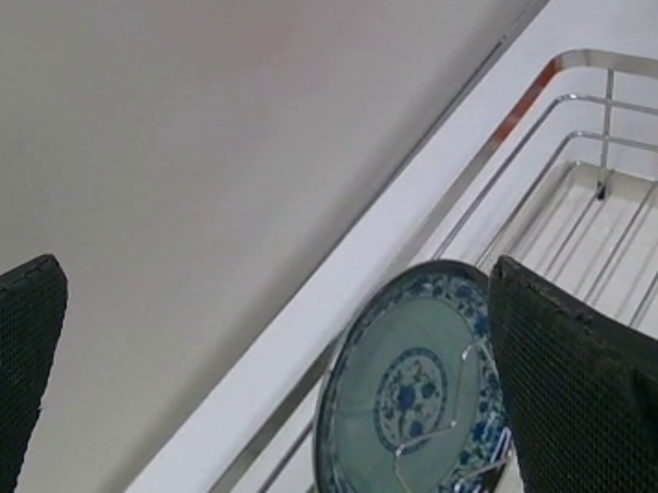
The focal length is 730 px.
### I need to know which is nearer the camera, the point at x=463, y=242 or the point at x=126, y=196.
The point at x=126, y=196, by the look of it.

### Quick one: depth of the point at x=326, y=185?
Estimated at 58.1 centimetres.

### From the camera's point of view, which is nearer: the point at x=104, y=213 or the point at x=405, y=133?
the point at x=104, y=213

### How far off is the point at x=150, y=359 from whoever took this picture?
It's 47.9 centimetres away.

